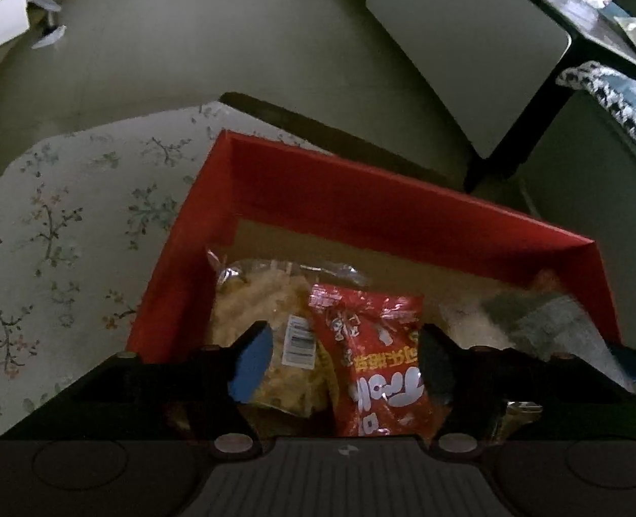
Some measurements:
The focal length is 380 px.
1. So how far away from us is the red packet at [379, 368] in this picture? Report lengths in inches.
Approximately 7.3 in.
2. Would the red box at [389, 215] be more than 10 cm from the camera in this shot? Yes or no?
Yes.
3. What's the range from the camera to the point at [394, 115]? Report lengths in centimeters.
Depth: 77.5 cm.
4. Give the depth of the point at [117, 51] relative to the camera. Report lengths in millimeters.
The depth is 720 mm.
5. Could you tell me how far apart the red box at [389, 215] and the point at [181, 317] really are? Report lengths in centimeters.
About 14.7 cm apart.
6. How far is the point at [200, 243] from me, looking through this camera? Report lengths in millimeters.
Maybe 210 mm.
